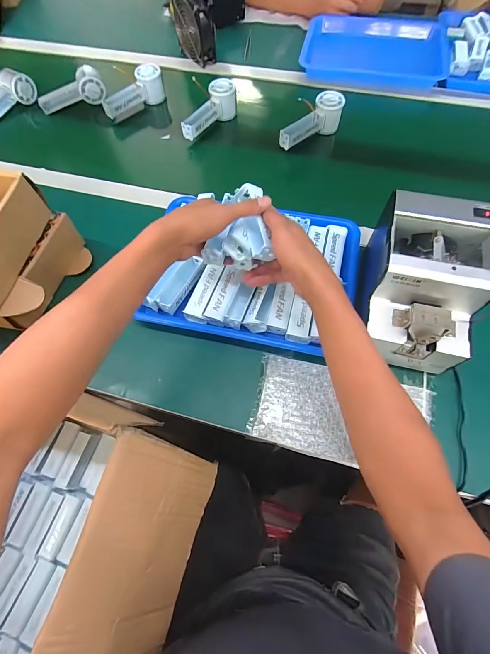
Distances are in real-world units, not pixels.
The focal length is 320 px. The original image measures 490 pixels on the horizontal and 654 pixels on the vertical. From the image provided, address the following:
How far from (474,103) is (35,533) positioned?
50.06 inches

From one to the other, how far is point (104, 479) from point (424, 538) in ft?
0.967

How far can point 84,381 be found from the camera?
0.302m

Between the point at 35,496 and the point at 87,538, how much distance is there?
15.77 inches

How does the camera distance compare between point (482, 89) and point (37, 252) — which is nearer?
point (37, 252)

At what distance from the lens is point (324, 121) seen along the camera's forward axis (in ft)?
2.165

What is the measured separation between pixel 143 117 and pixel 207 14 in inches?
10.04

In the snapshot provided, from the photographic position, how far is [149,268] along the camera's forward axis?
0.339 meters

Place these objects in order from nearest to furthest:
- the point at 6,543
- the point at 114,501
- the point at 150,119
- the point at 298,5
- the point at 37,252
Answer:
the point at 114,501, the point at 37,252, the point at 6,543, the point at 150,119, the point at 298,5

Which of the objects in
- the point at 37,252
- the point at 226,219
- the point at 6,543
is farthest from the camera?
the point at 6,543

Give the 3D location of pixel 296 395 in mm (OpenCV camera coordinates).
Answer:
(71, 95, 448)

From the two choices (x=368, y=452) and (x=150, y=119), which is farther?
(x=150, y=119)

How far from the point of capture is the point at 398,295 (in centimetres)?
40.6

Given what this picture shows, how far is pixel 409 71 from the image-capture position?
754mm

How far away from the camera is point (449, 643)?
0.216 m

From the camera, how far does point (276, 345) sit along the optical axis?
0.470m

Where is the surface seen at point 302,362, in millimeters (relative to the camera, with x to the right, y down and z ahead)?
(82, 51, 467)

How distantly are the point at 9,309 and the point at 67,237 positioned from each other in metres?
0.148

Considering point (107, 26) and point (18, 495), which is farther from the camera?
point (107, 26)

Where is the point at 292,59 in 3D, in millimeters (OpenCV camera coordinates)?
(122, -683, 825)

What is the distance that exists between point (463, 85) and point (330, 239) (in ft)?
1.832

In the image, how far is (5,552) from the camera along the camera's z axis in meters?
0.563

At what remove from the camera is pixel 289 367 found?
18.29 inches
